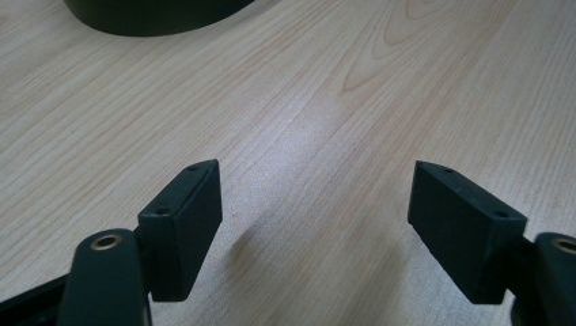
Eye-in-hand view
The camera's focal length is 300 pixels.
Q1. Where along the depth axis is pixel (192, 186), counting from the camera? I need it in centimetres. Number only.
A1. 7.7

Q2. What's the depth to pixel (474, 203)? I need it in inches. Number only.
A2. 2.7

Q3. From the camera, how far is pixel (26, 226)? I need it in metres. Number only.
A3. 0.120

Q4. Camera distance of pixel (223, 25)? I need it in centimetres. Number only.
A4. 18.6

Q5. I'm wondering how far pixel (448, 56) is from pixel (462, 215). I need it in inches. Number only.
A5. 4.9

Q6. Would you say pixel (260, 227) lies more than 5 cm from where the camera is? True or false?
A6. true

